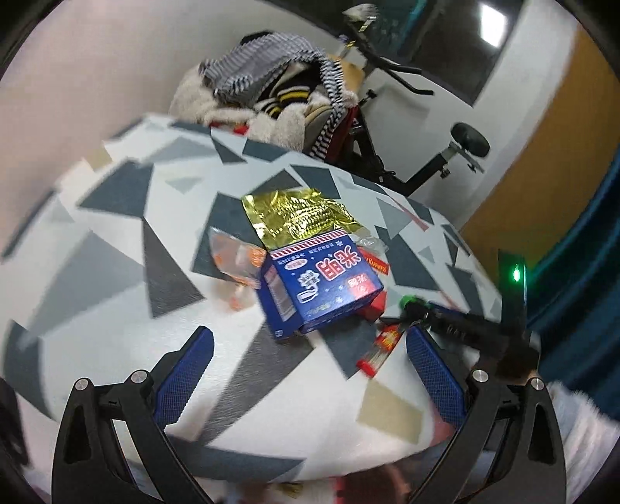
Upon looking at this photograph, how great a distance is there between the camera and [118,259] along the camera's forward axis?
184 mm

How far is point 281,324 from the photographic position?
0.667 ft

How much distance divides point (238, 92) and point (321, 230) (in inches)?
27.11

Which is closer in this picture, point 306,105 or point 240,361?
point 240,361

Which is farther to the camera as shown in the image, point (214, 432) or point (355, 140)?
point (355, 140)

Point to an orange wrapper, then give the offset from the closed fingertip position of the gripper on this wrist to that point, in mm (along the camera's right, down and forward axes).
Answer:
(236, 259), offset (-62, -33, 72)

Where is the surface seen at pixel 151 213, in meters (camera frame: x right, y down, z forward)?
(-0.188, -0.053, 0.239)

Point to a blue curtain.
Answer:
(589, 240)

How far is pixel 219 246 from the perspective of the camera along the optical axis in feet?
0.693

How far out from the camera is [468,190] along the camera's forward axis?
1.051m

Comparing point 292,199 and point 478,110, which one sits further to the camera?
point 478,110

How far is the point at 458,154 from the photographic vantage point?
1.015 meters

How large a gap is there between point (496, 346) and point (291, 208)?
0.933 feet

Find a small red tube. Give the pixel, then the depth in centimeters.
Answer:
(382, 345), 23.5 centimeters

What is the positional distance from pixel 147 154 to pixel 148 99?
2.178 feet

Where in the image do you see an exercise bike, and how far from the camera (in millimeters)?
[471, 139], 728 millimeters

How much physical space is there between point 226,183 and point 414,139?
3.975 feet

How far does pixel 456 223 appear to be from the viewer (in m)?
1.159

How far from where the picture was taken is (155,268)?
199 mm

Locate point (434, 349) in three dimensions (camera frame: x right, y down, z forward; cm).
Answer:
(5.4, 3.9, 8.7)

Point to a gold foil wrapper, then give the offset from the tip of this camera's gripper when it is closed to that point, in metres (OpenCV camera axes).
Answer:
[298, 217], offset (-0.011, -0.085, 0.165)

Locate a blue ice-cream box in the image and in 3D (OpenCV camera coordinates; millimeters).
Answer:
[322,287], at (12, 25, 206)

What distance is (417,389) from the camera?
219 millimetres
